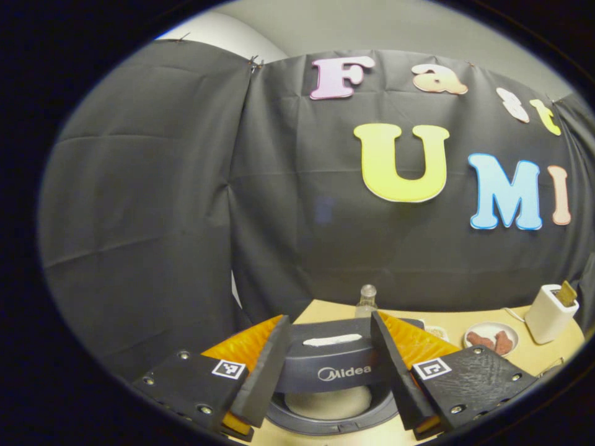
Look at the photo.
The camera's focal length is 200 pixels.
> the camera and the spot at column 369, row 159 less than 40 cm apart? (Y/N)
N
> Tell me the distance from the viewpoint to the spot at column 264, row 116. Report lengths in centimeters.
83.1 cm
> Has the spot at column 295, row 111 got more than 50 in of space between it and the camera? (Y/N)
N
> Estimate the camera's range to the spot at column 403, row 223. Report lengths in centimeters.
60.5 cm
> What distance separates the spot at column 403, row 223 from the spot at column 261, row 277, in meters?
0.674 m
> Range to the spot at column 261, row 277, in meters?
0.893 m
